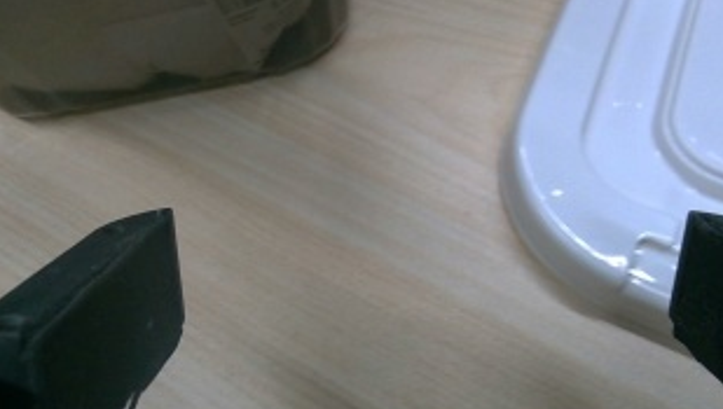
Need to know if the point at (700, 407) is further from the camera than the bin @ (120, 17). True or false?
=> false
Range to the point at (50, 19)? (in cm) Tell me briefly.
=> The range from the camera to the point at (50, 19) is 13.0 centimetres.
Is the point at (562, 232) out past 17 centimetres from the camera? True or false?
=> false
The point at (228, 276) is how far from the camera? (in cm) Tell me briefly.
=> From where the picture was taken, the point at (228, 276) is about 13.8 centimetres away.
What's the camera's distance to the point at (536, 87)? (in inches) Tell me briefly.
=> In camera coordinates, the point at (536, 87) has a depth of 5.6 inches.
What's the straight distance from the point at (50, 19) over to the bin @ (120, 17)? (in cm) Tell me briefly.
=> Going straight from the point at (50, 19) to the bin @ (120, 17) covers 1.7 centimetres.
